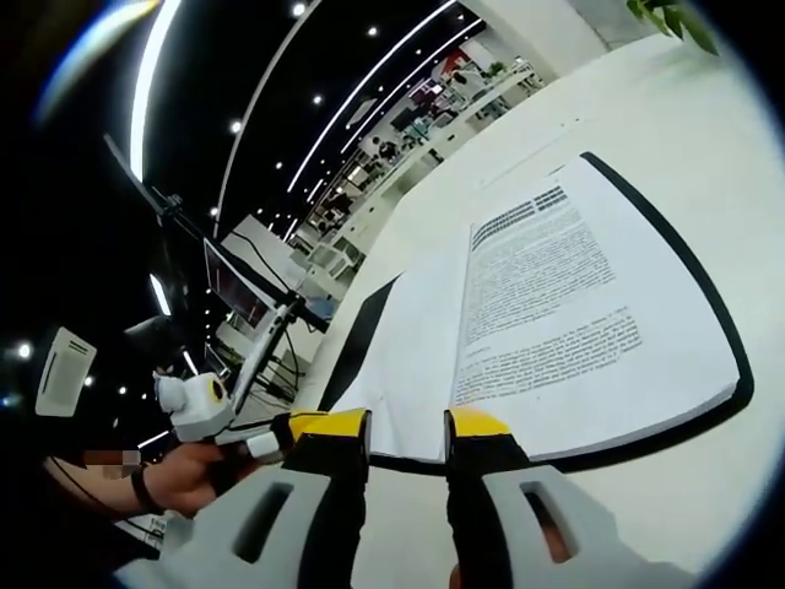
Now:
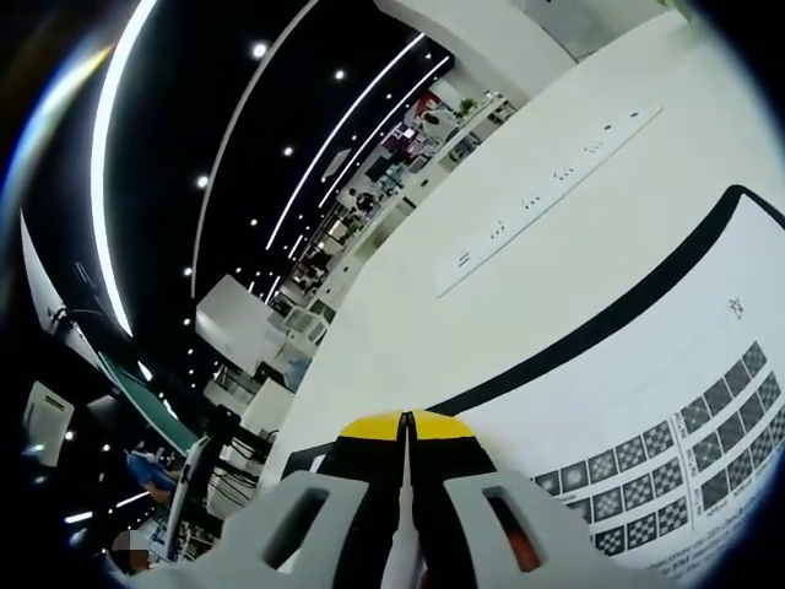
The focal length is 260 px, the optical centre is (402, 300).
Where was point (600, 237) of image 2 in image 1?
[536, 171]
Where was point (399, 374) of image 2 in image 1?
[451, 228]
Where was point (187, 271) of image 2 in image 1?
[213, 211]
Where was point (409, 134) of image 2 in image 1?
[436, 90]
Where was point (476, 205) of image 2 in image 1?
[492, 159]
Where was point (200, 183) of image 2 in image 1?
[233, 128]
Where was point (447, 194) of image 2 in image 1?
[472, 153]
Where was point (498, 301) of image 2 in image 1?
[497, 194]
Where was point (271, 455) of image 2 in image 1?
[338, 318]
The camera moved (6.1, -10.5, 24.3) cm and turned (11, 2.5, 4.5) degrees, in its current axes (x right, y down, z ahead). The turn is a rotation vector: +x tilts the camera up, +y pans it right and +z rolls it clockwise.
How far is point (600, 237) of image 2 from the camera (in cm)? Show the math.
Same point in image 1: (536, 171)
Lens distortion: too large to triangulate
Depth ~ 10.8 cm
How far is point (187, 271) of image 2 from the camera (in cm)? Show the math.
Same point in image 1: (213, 211)
Lens distortion: too large to triangulate
Depth ~ 295.9 cm
